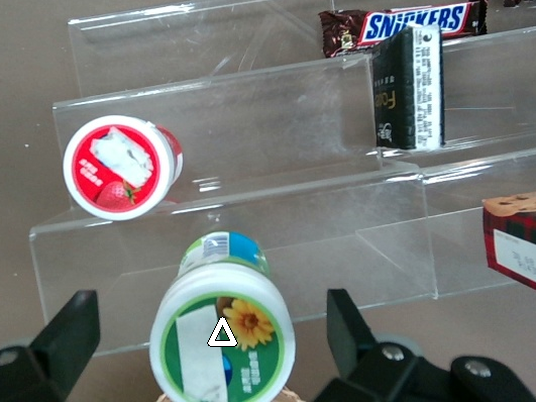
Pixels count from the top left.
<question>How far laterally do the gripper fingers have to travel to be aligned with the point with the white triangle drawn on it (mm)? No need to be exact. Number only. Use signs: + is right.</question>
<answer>4</answer>
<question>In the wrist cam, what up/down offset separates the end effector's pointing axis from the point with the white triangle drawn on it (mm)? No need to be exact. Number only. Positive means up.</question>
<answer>-7</answer>
